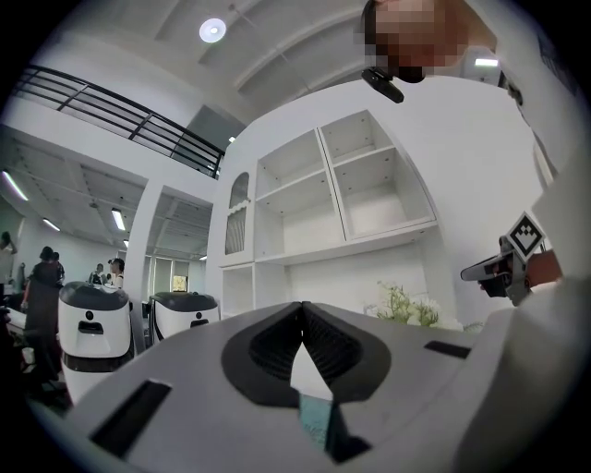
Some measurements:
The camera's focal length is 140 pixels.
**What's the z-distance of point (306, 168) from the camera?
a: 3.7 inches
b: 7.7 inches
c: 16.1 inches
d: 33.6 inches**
d

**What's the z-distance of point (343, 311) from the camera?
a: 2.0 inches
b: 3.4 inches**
b

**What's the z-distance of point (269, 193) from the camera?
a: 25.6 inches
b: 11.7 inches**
a

